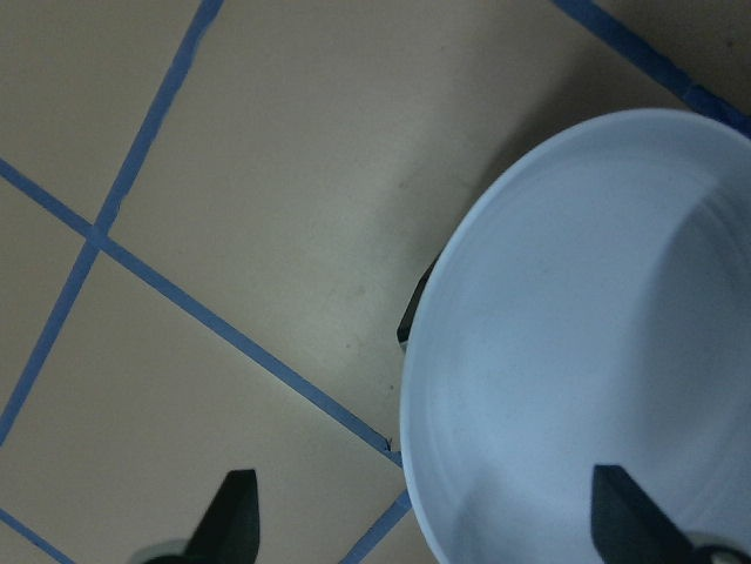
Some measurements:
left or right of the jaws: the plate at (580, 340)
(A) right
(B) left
A
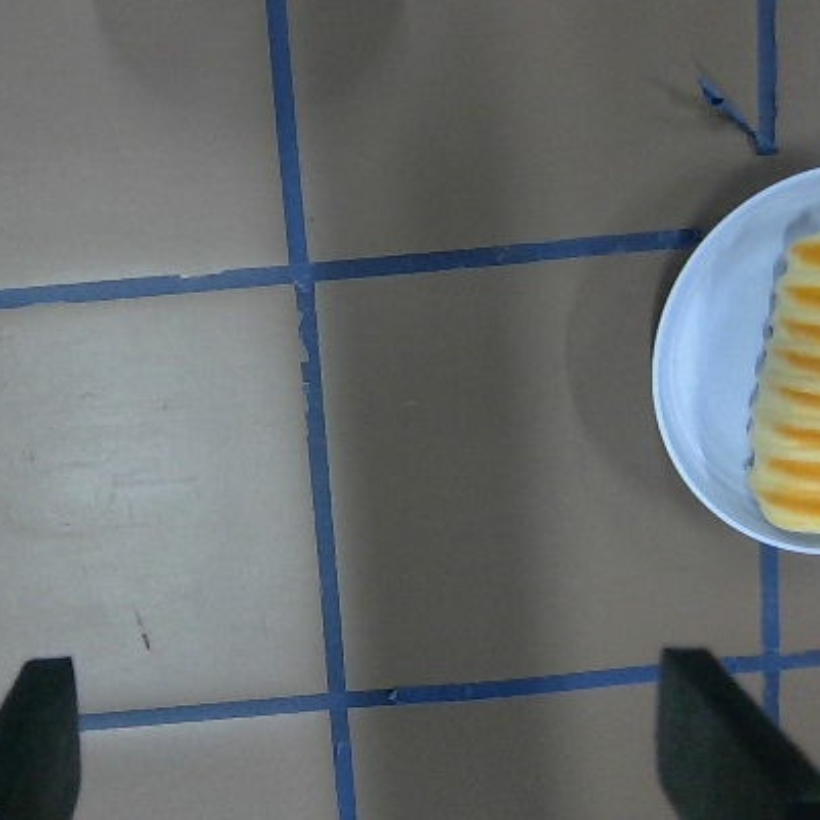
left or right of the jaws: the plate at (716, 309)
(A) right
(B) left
A
